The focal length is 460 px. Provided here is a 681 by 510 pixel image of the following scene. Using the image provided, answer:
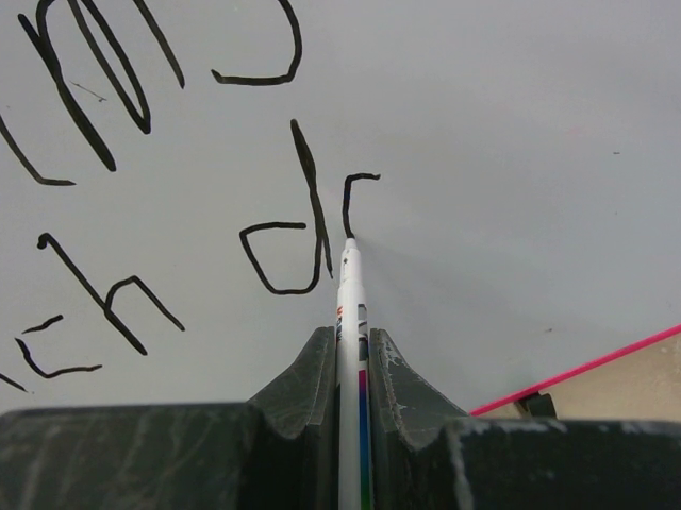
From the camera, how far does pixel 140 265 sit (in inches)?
7.21

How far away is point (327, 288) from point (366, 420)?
0.409ft

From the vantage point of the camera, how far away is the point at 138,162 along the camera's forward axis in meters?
0.162

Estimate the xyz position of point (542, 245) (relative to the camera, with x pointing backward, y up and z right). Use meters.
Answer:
(-0.201, 0.004, 0.090)

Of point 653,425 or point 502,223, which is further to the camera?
point 502,223

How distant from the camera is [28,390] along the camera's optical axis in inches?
8.24

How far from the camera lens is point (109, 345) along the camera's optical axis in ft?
0.662

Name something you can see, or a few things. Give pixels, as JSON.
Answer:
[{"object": "marker", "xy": [350, 285]}]

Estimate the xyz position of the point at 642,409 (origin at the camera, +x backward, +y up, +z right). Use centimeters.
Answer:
(-25.4, -8.9, 17.4)

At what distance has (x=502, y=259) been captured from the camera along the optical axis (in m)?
0.202

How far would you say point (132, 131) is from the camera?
0.157 metres

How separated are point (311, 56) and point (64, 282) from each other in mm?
128

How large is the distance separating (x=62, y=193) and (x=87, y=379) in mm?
91

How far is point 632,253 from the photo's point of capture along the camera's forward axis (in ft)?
0.690

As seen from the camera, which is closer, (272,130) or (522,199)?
(272,130)

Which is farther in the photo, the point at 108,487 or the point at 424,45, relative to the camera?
the point at 424,45

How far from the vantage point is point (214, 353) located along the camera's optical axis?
8.29 inches
